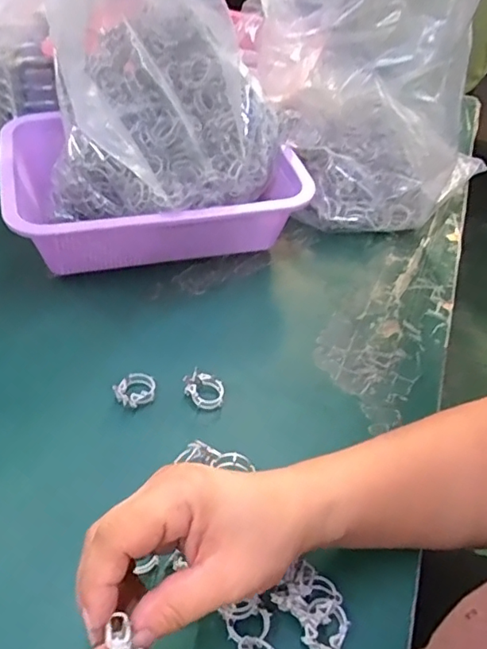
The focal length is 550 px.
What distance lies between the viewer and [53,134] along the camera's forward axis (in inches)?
21.30

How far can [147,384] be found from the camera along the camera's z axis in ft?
1.361

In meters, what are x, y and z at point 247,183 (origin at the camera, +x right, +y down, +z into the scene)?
(0.003, -0.123, 0.492)

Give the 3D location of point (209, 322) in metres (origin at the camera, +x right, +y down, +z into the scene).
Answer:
(-0.029, -0.001, 0.464)

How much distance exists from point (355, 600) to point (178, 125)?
39.0 cm

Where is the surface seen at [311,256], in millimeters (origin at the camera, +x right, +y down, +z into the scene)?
(65, -65, 543)

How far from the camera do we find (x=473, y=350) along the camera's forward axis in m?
1.493

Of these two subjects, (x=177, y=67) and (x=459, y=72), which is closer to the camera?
(x=177, y=67)

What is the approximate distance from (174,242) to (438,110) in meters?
0.286

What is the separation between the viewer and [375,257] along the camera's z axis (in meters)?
0.556

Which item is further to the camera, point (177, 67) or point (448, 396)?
point (448, 396)

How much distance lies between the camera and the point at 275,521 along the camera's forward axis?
0.250 m

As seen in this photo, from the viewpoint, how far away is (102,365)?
0.428 m

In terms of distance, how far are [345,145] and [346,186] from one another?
0.043m

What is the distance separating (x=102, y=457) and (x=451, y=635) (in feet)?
0.790

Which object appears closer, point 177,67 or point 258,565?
point 258,565

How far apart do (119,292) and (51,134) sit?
18.2 cm

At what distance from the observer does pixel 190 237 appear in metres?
0.483

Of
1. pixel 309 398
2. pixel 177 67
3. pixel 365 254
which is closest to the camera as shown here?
pixel 309 398

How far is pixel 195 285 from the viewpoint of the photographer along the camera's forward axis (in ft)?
1.648

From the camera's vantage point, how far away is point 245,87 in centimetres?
48.3

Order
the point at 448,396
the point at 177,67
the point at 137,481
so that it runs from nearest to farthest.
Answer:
the point at 137,481, the point at 177,67, the point at 448,396

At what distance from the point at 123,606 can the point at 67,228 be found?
293 mm
